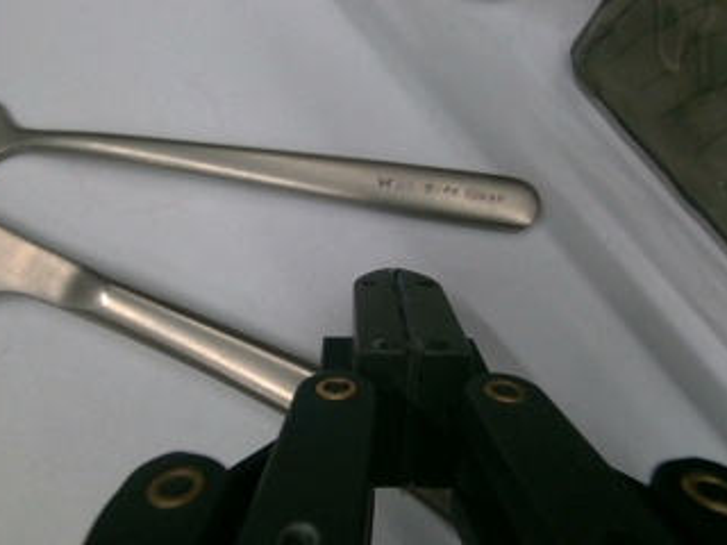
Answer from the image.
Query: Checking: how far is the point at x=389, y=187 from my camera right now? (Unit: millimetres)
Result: About 116 millimetres.
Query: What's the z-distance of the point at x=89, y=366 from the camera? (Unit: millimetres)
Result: About 107 millimetres.
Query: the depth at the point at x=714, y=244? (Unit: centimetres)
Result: About 11.6 centimetres.
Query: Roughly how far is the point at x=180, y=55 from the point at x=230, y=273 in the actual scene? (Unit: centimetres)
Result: About 6.1 centimetres.
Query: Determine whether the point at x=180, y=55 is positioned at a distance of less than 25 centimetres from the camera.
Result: Yes.
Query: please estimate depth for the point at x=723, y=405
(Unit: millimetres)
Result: About 107 millimetres.
